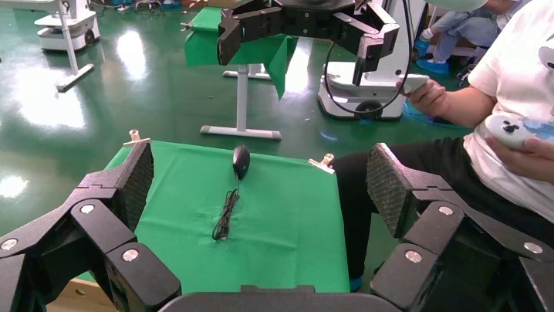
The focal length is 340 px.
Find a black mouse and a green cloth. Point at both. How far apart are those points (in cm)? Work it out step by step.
Black mouse: at (242, 154), depth ≈ 84.6 cm
Green cloth: at (201, 51), depth ≈ 176.3 cm
Difference across the image ≈ 53.4 cm
Depth difference = 176.3 − 84.6 = 91.7 cm
Straight-line distance = √(difference across the image² + depth difference²) = √(53.4² + 91.7²) = 106.1 cm
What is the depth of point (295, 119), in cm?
235.5
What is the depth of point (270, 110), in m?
2.432
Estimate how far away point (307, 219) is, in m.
0.740
